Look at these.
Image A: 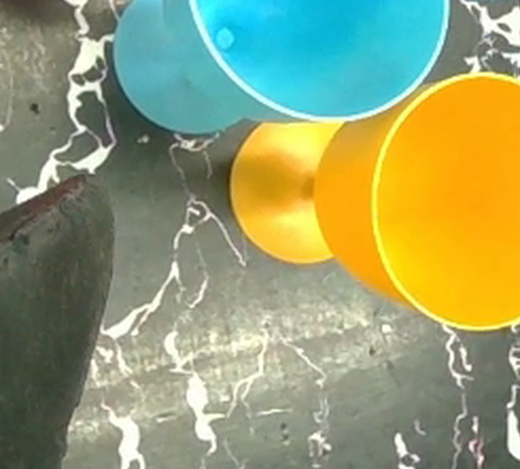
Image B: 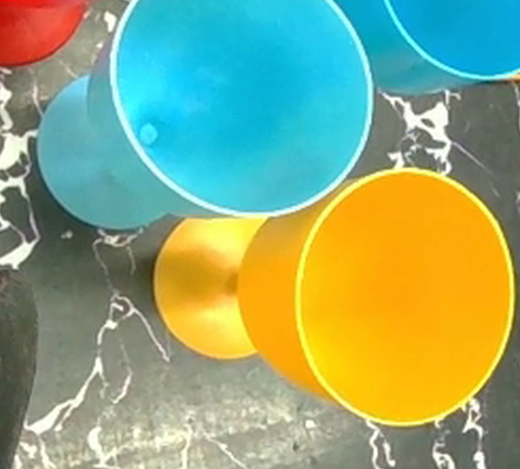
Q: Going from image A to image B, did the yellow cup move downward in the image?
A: yes
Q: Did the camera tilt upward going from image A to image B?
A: yes
